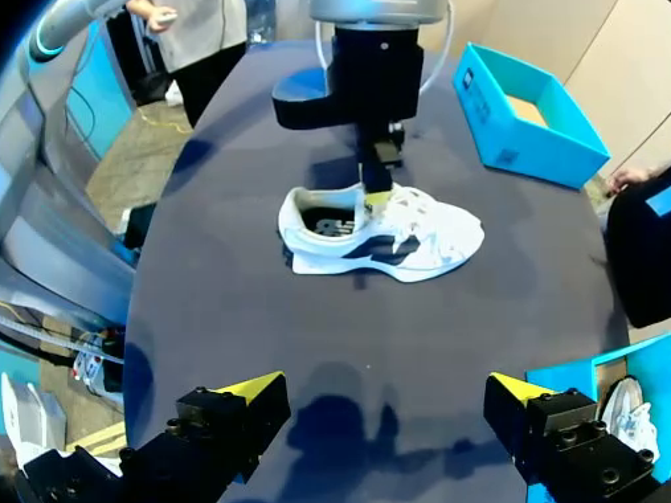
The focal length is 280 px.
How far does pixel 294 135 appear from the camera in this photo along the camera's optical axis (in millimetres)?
525

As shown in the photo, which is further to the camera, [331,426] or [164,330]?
[164,330]

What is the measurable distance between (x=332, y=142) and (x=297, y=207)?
24.2 cm

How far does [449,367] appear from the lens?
1.097ft

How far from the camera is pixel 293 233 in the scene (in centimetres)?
33.0

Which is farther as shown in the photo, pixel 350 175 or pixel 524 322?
pixel 350 175

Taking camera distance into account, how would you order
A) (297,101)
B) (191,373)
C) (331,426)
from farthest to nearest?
1. (191,373)
2. (331,426)
3. (297,101)

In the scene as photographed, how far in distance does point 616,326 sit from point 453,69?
0.85m

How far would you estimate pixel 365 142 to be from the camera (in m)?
0.22

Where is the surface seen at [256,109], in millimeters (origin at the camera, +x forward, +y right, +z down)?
(573, -197, -330)

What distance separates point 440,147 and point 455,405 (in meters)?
0.48

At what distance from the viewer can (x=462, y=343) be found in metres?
0.35

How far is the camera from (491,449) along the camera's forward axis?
0.27 m

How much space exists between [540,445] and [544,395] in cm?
2.2

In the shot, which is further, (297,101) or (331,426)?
(331,426)

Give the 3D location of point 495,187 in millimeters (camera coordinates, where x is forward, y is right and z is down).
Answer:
(473, 308, -134)

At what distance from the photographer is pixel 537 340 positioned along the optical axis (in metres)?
0.34

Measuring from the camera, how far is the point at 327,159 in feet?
1.62

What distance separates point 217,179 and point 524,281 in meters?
0.58

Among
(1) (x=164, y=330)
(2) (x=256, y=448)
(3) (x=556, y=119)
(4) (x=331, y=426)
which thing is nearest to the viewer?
(2) (x=256, y=448)

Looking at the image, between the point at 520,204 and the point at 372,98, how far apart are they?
433 millimetres

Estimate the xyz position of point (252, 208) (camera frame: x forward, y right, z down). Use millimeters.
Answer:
(449, -141, -72)

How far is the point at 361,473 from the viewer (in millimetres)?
275
